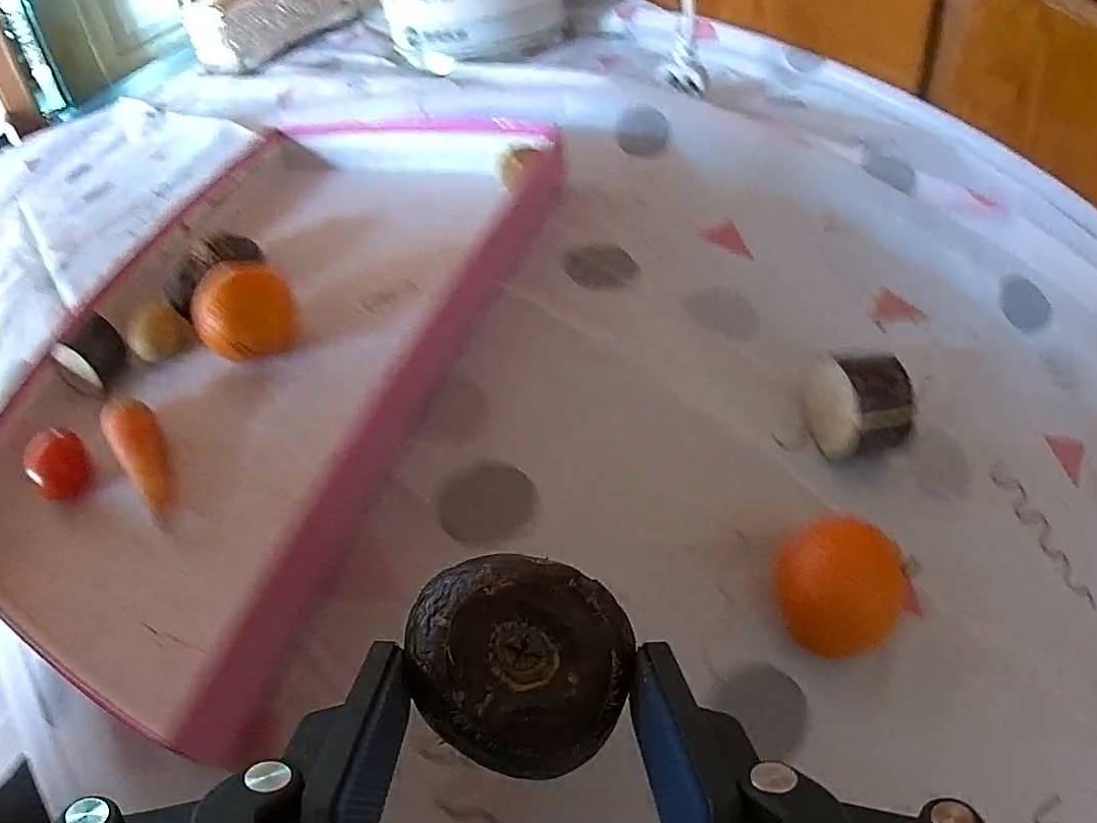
Operator: Towing the tomato at <59, 464> and the dark round fruit at <519, 676> away from the lens together, is the tomato at <59, 464> the trailing one?
Robot: no
Operator: Starting above the tomato at <59, 464>, does the gripper need to move left in the image to reach the dark round fruit at <519, 676>?
Robot: no
Operator: Which direction, as seen by the camera, would carry the dark round fruit at <519, 676> away from the carrot at <138, 447> rather than toward it: right or left?
Robot: right
Operator: Which of the carrot at <138, 447> or the dark round fruit at <519, 676> would a ball rolled straight from the camera at constant speed take longer to hit, if aimed at each in turn?
Robot: the carrot
